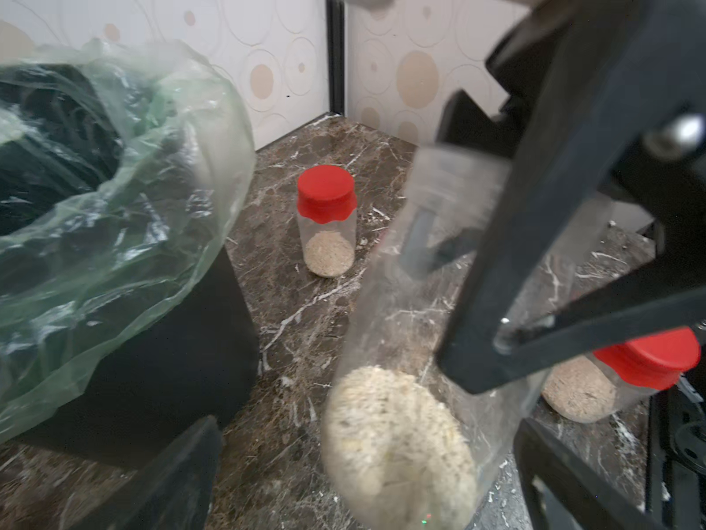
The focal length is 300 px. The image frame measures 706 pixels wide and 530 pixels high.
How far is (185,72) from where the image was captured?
0.181 metres

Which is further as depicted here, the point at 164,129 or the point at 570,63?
the point at 164,129

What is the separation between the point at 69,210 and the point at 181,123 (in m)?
0.058

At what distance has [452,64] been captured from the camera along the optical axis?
22.95 inches

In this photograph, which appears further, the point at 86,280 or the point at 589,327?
the point at 86,280

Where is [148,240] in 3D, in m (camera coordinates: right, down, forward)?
(-0.089, -0.010, 0.135)

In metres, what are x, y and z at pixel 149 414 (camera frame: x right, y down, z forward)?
(-0.143, 0.099, 0.217)

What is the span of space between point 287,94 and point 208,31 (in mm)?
195

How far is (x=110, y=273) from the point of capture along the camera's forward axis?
127mm

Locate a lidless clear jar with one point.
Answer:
(429, 321)

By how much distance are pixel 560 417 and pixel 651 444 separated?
90 millimetres

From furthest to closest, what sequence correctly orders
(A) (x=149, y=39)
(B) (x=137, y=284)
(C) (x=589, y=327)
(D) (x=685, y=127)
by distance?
(A) (x=149, y=39) → (B) (x=137, y=284) → (C) (x=589, y=327) → (D) (x=685, y=127)

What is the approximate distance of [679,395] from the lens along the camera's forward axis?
1.010 ft

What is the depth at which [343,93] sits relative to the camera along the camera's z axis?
76.5 cm

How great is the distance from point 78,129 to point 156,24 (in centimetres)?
31.6

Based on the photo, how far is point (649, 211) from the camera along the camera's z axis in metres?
0.063

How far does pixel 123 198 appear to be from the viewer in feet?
0.411

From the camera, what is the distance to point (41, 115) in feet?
0.736
